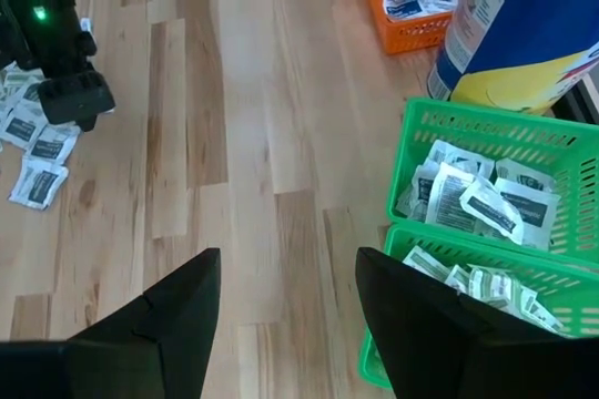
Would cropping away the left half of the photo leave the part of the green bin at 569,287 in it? yes
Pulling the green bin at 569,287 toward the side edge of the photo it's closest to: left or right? right
